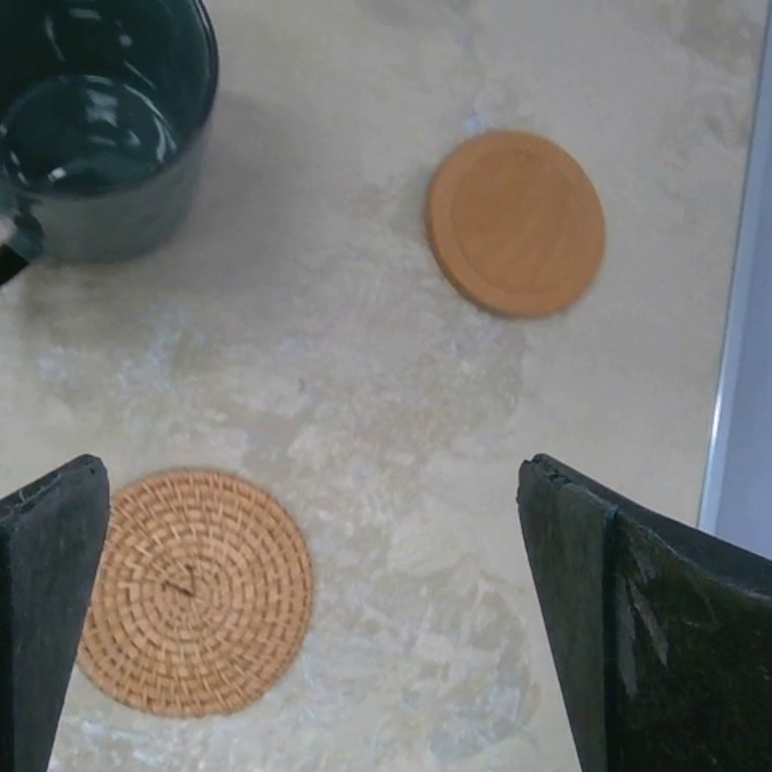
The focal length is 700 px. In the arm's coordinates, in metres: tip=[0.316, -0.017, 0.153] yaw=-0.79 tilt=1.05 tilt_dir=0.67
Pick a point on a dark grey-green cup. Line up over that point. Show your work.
Dark grey-green cup: pixel (60, 121)
Where the gripper would land: (248, 483)
Gap right in the image ≈ -0.080 m
Gap up in the image ≈ 0.144 m
Image right, in the arm's axes = (cos(yaw), sin(yaw)) = (cos(-0.79), sin(-0.79)) = (0.704, -0.710)
Image up, in the arm's axes = (-sin(yaw), cos(yaw)) = (0.710, 0.704)
Move = gap right · image right + gap up · image up = -0.080 · (0.704, -0.710) + 0.144 · (0.710, 0.704) = (0.046, 0.158) m
Goal = tip + move = (0.316, -0.017) + (0.046, 0.158) = (0.362, 0.141) m
Length of the move = √(0.046² + 0.158²) = 0.165 m
Lined up already (within 0.02 m)? 0.165 ≥ 0.02, so no
